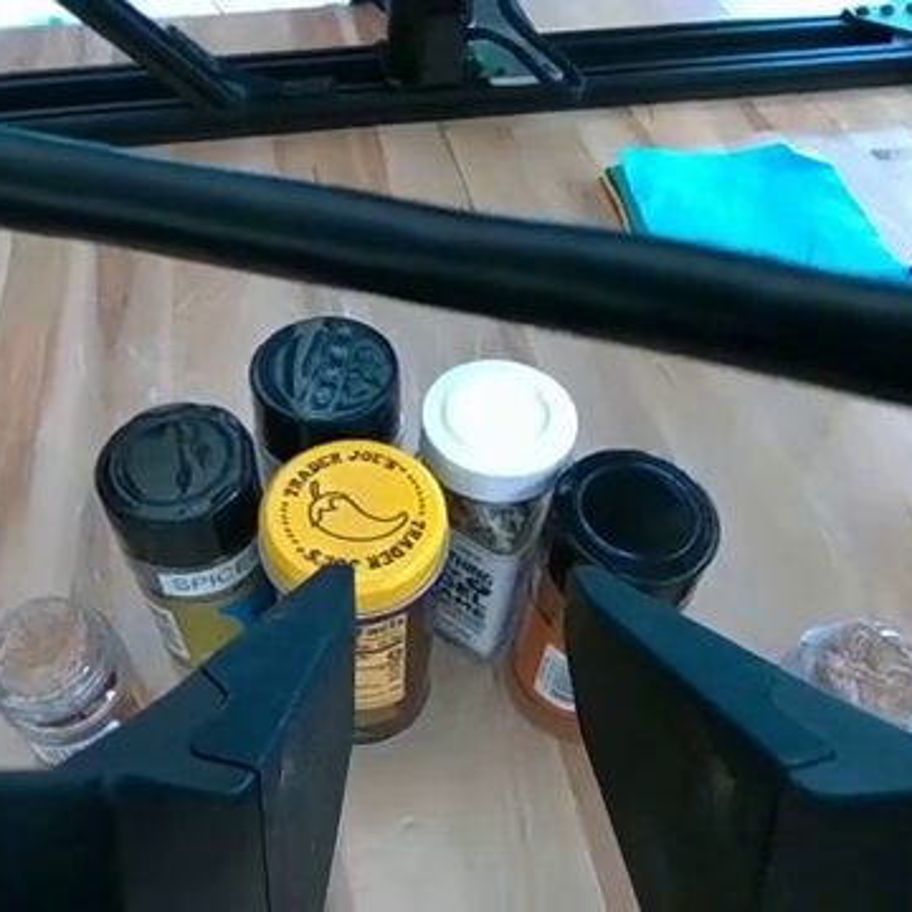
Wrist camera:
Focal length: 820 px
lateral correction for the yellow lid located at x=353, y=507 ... left
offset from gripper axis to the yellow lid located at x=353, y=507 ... left: 2.0 cm, down: 3.0 cm
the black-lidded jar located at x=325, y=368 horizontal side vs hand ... left
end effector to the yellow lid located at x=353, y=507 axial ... 9.9 cm
